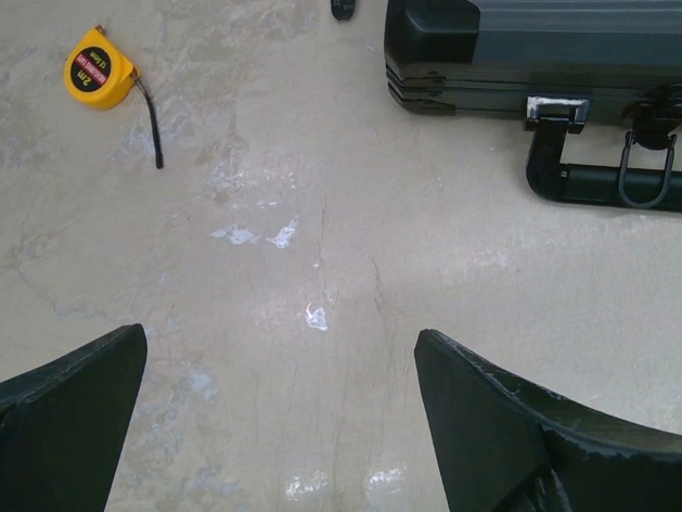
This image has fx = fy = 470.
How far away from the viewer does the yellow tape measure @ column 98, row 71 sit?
about 37.9 centimetres
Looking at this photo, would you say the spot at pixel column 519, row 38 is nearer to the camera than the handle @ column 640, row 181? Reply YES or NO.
YES
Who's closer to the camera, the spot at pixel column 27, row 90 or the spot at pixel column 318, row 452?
the spot at pixel column 318, row 452
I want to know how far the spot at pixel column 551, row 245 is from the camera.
about 34.0 centimetres
